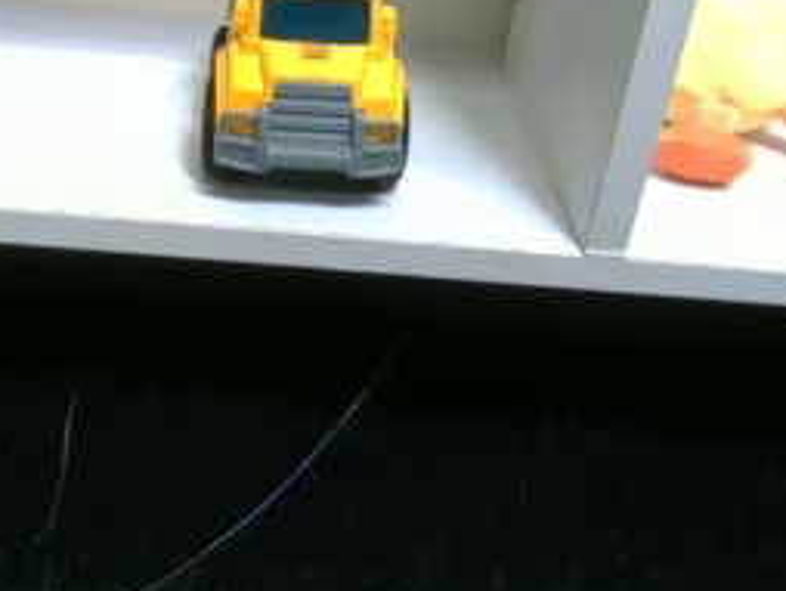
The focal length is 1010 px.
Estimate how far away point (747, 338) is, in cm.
43.7
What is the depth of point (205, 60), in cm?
40.4
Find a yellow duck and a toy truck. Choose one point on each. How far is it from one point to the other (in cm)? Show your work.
Yellow duck: pixel (756, 38), depth ≈ 34.2 cm
Toy truck: pixel (307, 78), depth ≈ 28.1 cm
Offset across the image ≈ 15.8 cm
Depth offset = 34.2 - 28.1 = 6.1 cm
Distance = √(offset across the image² + depth offset²) = √(15.8² + 6.1²) = 16.9 cm
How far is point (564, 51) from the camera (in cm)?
33.5
